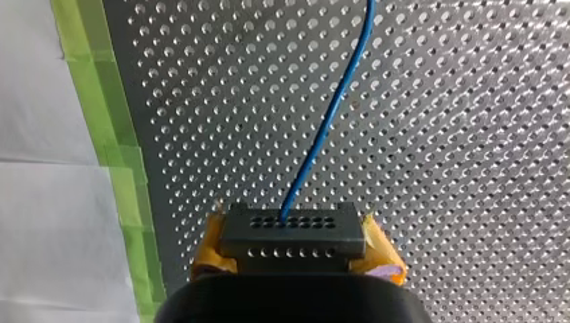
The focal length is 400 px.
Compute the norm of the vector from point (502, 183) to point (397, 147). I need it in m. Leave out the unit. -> 0.124
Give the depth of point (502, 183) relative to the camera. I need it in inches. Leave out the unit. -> 17.4
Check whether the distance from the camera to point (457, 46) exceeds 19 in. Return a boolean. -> False
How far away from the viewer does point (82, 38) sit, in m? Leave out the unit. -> 0.392
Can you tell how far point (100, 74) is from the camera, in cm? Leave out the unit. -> 40.8
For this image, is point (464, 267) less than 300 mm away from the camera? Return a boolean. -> False
